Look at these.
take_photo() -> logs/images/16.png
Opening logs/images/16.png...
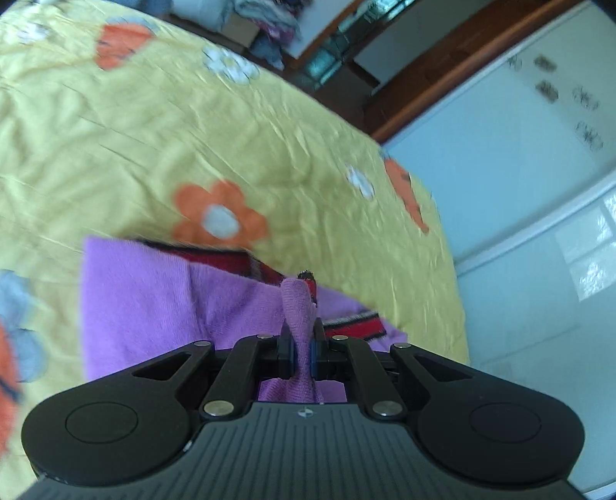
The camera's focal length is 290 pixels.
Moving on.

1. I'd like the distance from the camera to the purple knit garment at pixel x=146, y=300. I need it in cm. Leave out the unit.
16.4
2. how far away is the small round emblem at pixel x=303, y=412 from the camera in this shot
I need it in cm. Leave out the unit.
5.9
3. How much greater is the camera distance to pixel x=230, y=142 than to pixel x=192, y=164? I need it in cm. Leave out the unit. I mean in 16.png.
4.7
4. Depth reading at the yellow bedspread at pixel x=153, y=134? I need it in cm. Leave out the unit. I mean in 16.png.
25.7
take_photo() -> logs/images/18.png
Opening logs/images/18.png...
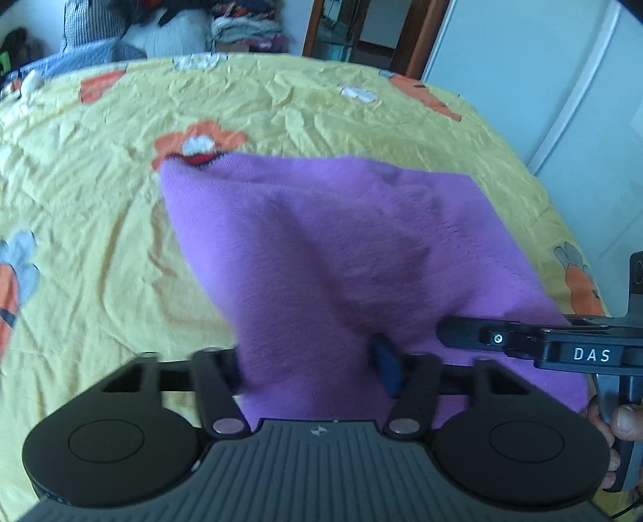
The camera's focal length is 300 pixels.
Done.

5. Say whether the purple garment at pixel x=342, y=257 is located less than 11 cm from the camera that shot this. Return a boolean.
false
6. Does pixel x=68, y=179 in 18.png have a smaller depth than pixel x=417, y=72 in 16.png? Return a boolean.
true
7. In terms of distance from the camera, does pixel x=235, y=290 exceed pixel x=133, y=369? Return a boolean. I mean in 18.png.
true
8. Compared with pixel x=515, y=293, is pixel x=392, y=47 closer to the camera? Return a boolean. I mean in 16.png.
false
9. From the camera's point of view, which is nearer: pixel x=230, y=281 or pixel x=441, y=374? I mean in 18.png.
pixel x=441, y=374
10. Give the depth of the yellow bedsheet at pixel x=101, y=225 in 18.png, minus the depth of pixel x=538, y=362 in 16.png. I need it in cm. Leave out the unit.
-30.3
